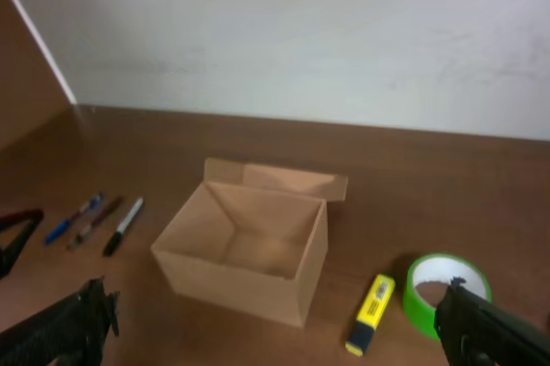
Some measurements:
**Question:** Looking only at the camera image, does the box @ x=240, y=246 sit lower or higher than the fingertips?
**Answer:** Higher.

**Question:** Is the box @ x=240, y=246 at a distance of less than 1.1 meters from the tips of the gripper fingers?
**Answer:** Yes.

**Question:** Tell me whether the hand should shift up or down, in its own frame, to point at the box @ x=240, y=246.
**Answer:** Down.

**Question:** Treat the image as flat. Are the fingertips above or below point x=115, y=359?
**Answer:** Above.

